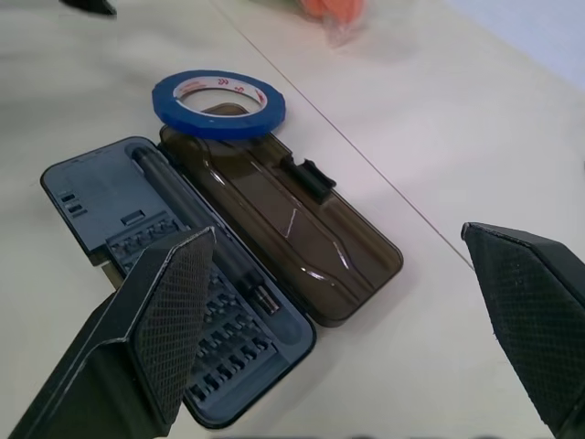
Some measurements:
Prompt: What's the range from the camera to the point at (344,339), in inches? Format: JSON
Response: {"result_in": 8.8}

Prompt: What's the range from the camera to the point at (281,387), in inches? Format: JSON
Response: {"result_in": 7.8}

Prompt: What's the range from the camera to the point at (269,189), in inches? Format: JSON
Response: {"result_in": 11.3}

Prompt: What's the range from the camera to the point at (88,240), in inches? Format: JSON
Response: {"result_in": 8.5}

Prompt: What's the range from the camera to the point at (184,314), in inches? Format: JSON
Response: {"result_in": 3.1}

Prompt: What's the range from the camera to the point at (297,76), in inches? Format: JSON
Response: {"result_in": 16.1}

